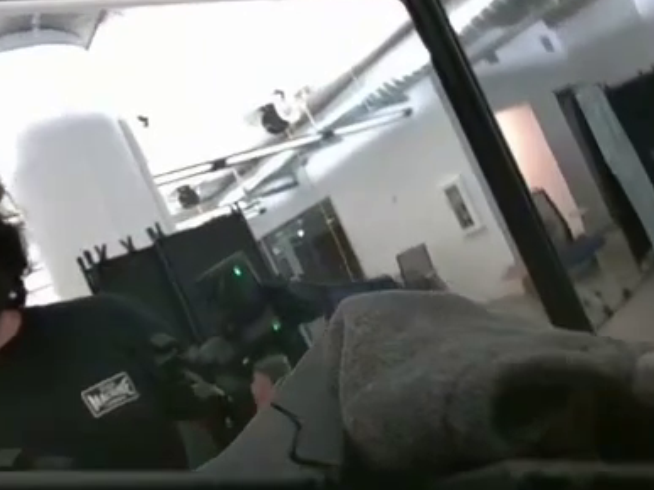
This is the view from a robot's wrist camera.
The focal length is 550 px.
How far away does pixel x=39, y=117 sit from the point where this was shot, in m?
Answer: 2.681 metres
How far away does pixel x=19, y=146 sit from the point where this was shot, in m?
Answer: 2.624 metres
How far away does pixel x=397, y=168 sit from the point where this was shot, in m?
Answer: 5.390 metres
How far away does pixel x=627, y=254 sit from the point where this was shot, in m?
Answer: 4.957 metres
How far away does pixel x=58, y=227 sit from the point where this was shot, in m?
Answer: 2.556 metres
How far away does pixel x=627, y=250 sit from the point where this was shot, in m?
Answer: 4.963 metres
